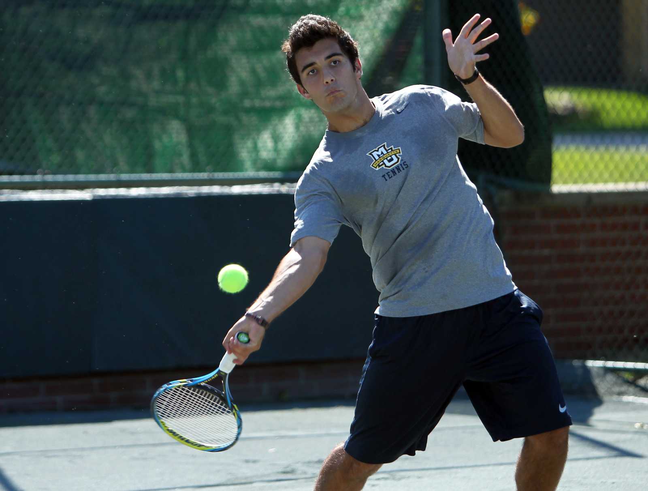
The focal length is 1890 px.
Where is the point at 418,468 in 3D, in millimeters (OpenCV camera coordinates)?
(507, 1193, 10125)

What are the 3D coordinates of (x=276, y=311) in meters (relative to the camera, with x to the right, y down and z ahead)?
(-0.16, 0.22, 6.22)

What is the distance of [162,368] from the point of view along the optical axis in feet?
41.0

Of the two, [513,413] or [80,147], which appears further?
[80,147]

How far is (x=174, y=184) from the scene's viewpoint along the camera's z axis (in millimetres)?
13180

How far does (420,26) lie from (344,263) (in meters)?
1.97

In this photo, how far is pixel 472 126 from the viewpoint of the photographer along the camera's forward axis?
7363 mm

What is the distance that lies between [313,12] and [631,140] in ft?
20.6

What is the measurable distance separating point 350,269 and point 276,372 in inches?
34.7

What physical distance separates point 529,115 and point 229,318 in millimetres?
3030

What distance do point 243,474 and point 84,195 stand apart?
10.2 ft

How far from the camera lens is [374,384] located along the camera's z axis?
7.04m

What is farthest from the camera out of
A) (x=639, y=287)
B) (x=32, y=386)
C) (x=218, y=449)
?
(x=639, y=287)

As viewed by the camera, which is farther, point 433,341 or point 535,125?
point 535,125

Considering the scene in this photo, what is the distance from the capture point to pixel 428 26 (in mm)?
13805

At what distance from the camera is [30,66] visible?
12.6 meters

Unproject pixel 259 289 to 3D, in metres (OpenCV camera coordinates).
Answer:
(-0.44, 0.29, 12.72)

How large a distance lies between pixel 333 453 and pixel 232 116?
6.58 meters

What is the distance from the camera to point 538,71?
1450 cm

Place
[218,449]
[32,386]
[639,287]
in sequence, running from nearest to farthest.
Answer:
[218,449] → [32,386] → [639,287]

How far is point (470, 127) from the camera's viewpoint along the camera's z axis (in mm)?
7359

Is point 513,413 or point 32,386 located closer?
point 513,413

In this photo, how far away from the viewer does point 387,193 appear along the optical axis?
275 inches
